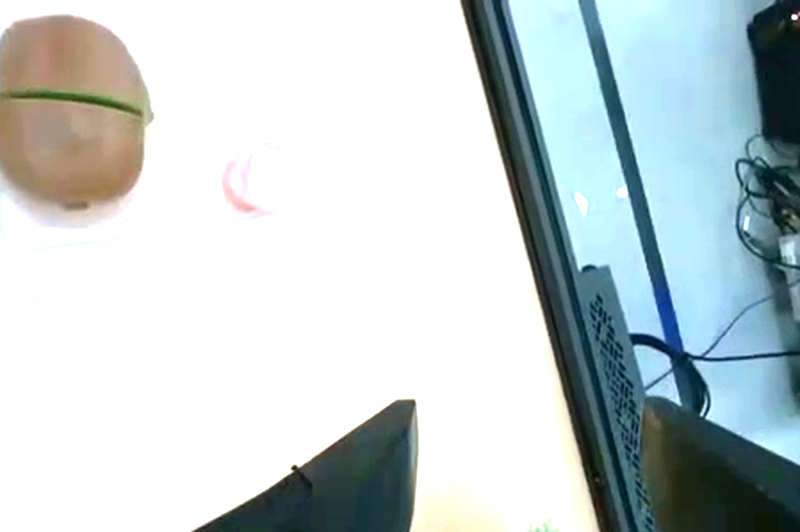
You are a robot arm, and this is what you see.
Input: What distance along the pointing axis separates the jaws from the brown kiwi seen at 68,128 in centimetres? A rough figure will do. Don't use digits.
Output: Eleven centimetres.
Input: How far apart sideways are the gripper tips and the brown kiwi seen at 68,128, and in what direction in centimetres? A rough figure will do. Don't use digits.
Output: Left by fifteen centimetres.
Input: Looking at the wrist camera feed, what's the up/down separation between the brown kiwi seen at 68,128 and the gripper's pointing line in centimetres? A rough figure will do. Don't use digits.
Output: Up by five centimetres.
